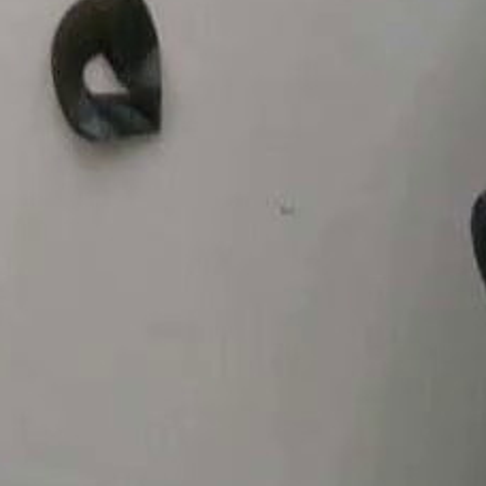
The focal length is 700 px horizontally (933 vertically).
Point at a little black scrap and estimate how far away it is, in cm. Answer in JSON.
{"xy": [107, 60], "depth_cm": 38.9}
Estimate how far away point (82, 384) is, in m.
0.406
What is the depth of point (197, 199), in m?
0.387
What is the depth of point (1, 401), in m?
0.415
